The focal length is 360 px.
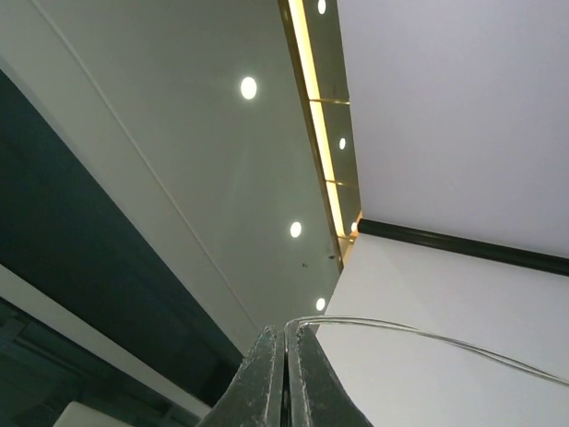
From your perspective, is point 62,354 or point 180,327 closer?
point 62,354

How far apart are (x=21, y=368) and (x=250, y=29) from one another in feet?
6.712

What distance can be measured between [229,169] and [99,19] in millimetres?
951

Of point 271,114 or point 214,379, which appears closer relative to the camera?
point 271,114

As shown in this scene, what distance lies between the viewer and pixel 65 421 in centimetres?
149.4

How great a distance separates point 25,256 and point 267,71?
1640 mm

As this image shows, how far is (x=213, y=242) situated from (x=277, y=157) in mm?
783

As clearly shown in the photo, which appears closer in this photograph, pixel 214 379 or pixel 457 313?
pixel 457 313

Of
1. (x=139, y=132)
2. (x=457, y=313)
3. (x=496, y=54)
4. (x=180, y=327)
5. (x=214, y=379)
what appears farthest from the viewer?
(x=214, y=379)

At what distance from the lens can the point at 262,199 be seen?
241.8 cm

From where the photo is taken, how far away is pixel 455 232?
2.802 ft

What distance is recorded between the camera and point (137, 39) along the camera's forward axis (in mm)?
1456

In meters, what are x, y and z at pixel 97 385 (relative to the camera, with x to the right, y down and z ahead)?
(-1.022, 0.936, 1.955)

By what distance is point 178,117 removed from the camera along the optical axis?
169.6 cm

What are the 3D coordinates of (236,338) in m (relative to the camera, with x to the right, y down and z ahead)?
(-0.324, 0.841, 2.439)

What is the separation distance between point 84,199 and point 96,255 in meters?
0.389

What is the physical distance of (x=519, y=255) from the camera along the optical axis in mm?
799

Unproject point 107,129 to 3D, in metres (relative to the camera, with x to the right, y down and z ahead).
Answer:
(-0.690, -0.327, 1.414)

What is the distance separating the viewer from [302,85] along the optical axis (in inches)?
103.70

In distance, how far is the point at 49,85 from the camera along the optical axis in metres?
1.225

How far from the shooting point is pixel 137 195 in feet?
5.179

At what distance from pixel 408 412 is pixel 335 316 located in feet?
0.796

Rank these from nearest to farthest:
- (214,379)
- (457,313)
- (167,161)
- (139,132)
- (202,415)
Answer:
1. (457,313)
2. (139,132)
3. (167,161)
4. (202,415)
5. (214,379)
